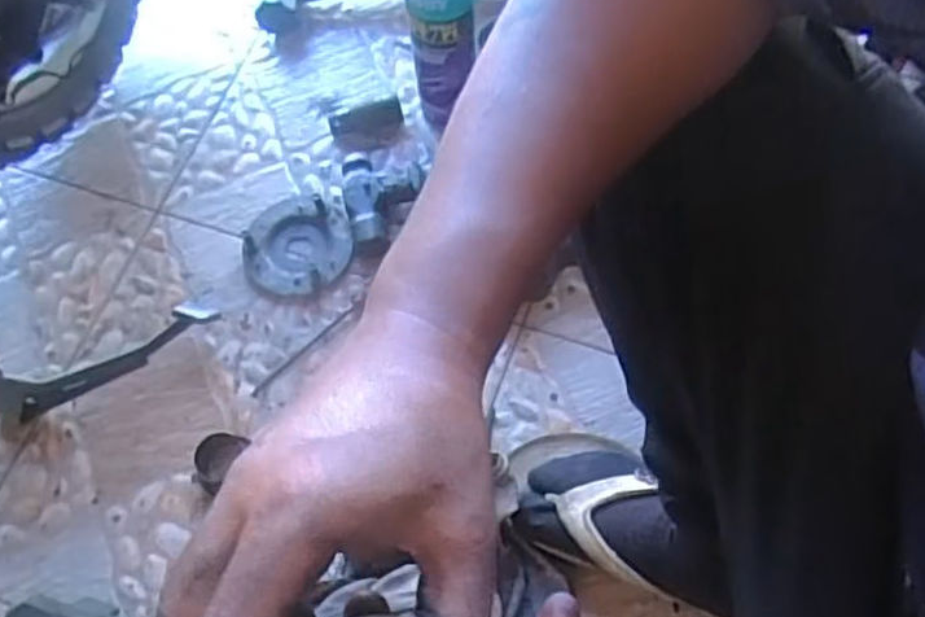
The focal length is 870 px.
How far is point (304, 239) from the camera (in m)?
0.888
